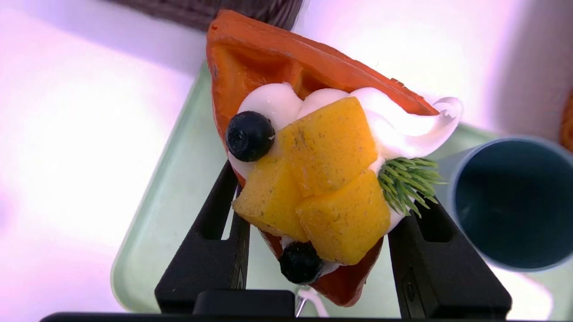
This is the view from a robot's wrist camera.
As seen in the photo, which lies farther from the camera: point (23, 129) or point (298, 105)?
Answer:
point (23, 129)
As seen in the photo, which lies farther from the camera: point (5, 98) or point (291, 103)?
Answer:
point (5, 98)
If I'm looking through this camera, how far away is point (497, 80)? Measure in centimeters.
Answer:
26.4
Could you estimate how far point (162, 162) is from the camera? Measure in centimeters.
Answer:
28.3
